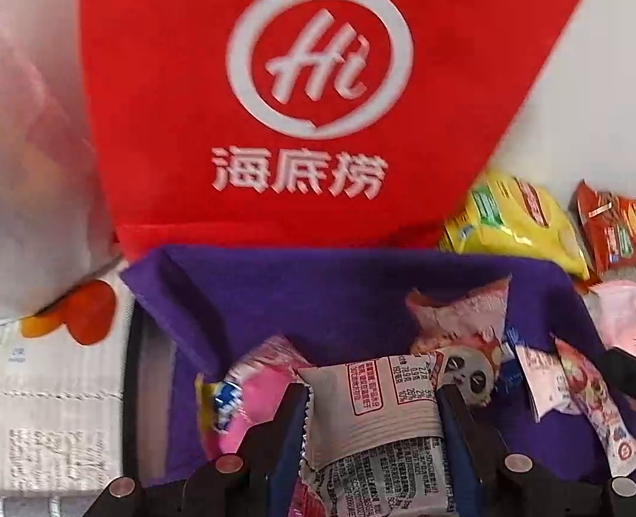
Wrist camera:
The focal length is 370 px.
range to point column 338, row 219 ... 228 mm
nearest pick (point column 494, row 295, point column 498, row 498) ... point column 498, row 498
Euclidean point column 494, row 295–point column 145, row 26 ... 238 mm
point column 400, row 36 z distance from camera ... 145 mm
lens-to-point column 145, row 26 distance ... 123 mm
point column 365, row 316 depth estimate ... 244 mm
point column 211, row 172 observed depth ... 192 mm
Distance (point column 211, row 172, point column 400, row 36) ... 118 mm
